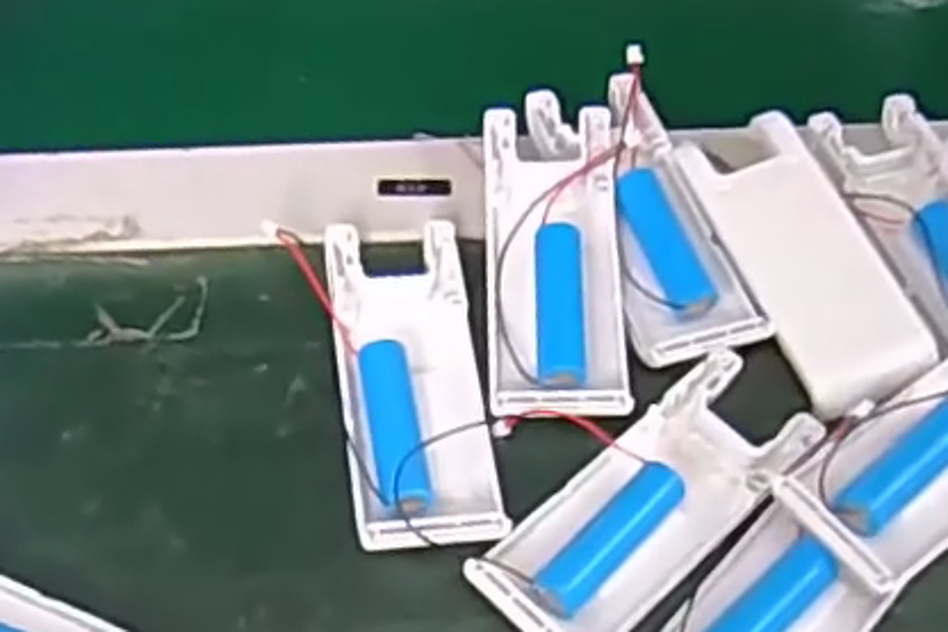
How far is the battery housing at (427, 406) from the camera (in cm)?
35.6
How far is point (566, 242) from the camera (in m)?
0.369
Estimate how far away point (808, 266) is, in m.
0.383
